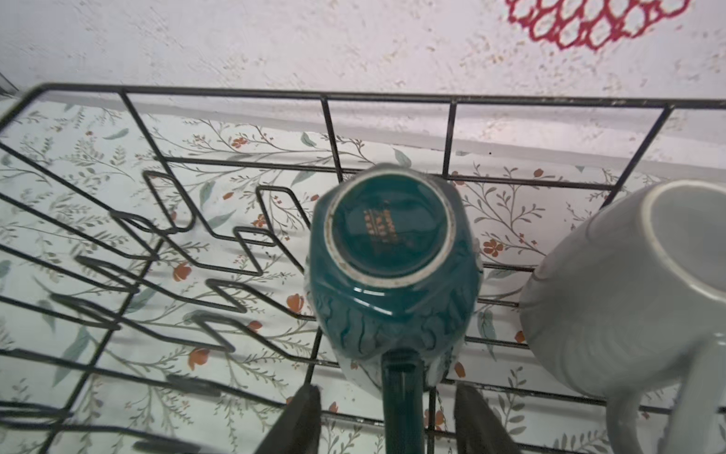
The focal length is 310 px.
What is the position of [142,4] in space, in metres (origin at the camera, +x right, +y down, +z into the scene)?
(-0.219, -0.207, 0.331)

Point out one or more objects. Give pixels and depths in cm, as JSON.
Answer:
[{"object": "grey mug", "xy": [645, 300], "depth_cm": 11.0}, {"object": "upturned dark teal mug", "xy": [389, 292], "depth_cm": 10.0}]

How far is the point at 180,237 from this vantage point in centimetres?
30.0

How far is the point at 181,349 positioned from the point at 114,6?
0.332m

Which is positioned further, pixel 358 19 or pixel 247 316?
pixel 358 19

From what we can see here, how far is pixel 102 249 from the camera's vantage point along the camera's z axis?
30.5 cm

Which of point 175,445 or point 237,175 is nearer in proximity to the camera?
point 175,445

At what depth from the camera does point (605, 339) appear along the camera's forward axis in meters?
0.131

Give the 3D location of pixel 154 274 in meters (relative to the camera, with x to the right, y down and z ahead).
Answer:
(-0.177, 0.038, 0.283)

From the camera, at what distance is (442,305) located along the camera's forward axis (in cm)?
10.2

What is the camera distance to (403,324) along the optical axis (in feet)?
0.330

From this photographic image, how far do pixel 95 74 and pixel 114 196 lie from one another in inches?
7.38

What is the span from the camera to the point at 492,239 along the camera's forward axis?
0.259m

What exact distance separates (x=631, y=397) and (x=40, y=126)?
2.030ft

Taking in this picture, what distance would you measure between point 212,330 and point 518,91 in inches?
13.38

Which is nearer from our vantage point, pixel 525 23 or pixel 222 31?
pixel 525 23

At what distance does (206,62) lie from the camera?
36.5cm

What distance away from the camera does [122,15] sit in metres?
0.345
